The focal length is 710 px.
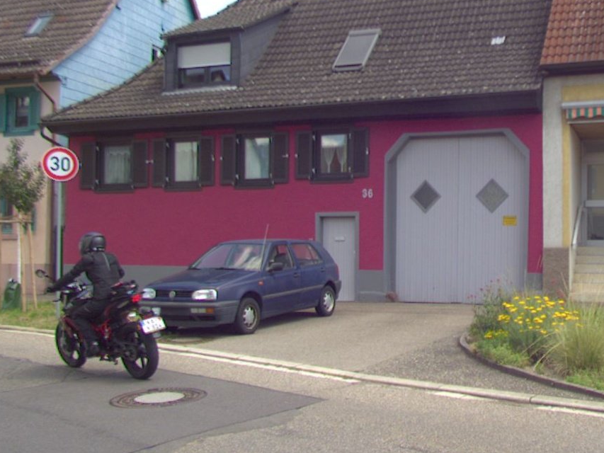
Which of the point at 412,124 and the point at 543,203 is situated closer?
the point at 543,203

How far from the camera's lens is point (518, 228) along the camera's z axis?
14.6 m

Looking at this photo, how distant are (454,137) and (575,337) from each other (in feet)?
29.5

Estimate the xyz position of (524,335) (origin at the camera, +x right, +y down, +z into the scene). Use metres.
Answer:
(2.53, 1.22, 7.75)

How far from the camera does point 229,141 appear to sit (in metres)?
17.8

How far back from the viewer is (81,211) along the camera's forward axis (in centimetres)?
1999

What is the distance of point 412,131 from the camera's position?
15.6 metres

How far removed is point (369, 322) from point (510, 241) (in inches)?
167

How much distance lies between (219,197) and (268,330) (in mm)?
6949

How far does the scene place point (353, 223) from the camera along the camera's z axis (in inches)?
644

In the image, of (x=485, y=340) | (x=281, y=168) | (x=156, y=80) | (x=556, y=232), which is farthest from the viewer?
(x=156, y=80)

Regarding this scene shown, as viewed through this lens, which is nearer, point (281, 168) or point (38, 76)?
point (281, 168)

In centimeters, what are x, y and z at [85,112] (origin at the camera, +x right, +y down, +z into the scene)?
(-543, -284, 1951)

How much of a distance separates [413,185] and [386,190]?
1.95 ft

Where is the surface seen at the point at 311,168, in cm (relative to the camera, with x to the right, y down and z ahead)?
(27, -130, 1670)

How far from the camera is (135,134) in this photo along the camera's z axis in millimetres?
19100

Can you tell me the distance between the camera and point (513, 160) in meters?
14.7

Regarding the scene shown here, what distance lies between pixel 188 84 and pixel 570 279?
11316 mm

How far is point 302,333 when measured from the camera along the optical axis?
11.0 m

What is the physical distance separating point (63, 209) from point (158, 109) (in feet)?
15.7

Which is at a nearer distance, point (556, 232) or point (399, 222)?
point (556, 232)

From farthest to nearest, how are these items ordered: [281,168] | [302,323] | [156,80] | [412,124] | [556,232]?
[156,80] > [281,168] > [412,124] > [556,232] > [302,323]

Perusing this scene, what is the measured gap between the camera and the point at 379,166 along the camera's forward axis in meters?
16.0
